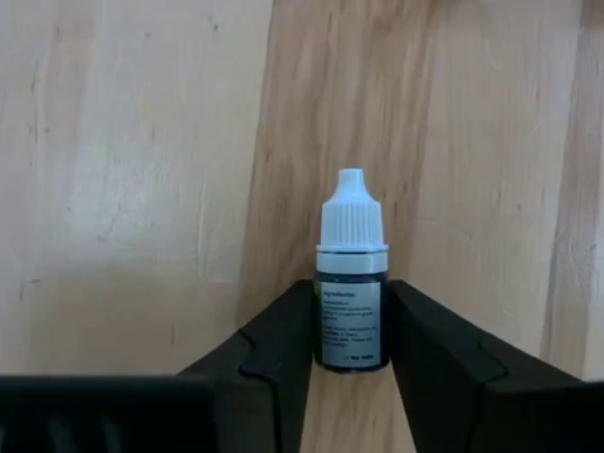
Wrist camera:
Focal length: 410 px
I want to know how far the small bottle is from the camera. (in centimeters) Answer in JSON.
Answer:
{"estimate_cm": 9.0}
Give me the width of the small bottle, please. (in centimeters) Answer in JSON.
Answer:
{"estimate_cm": 1.5}
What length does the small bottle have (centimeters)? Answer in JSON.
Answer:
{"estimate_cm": 4.6}
